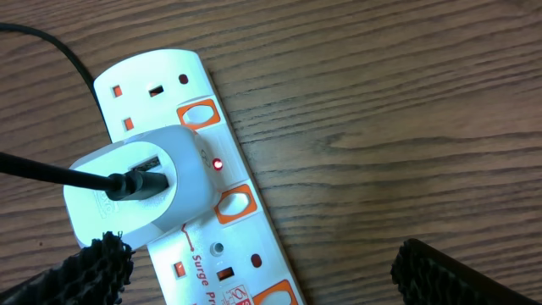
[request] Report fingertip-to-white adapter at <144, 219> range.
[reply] 55 millimeters
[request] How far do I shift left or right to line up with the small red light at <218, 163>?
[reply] left 28 millimeters
